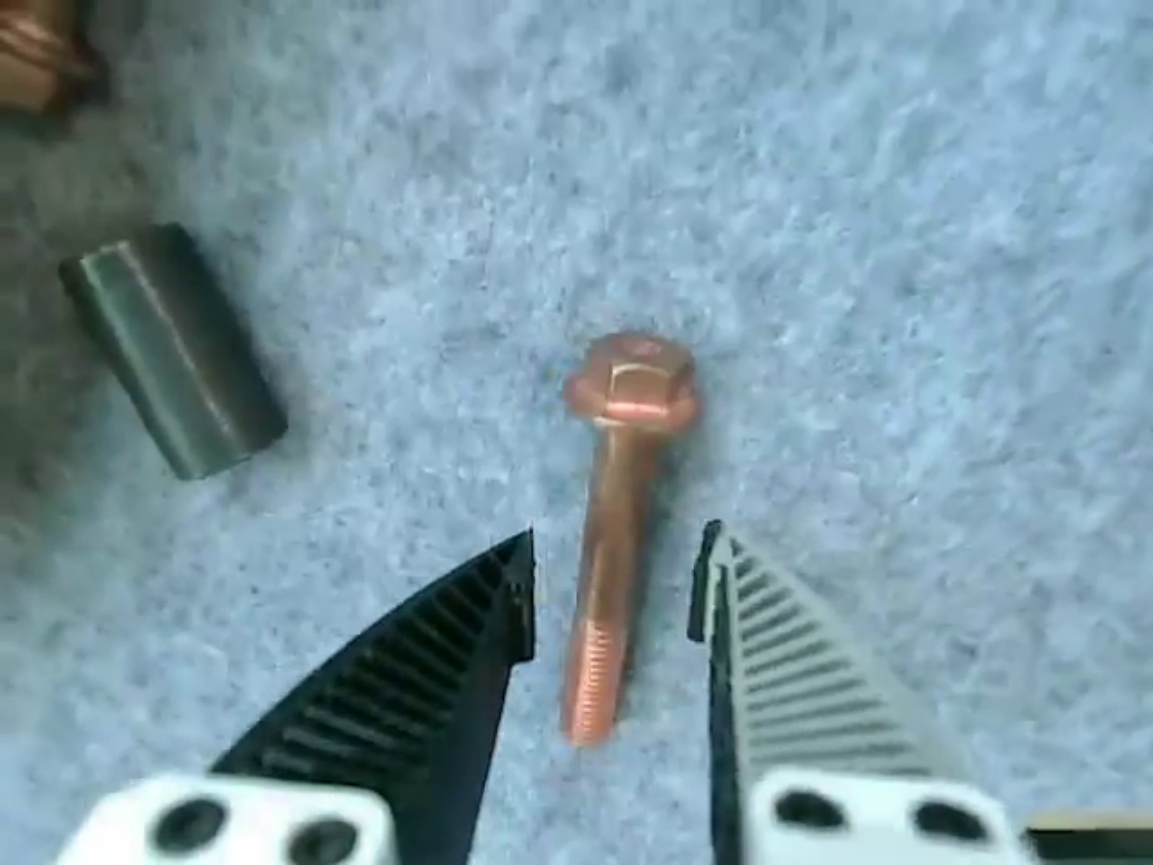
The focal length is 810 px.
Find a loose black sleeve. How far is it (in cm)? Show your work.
Pixel: (173, 352)
Endpoints: (115, 241), (239, 461)
Size in the image = sqrt((239 - 115)^2 + (461 - 241)^2) = 253 px
Physical size: about 3.4 cm
Distance from the camera = focal length * physical size / size in the image = 810 * 3.4 / 253 = 10.9 cm
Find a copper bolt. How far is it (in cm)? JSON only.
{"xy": [622, 505], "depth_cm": 12.5}
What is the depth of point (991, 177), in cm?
10.9
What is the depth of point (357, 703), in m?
0.089
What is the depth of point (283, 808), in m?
0.071
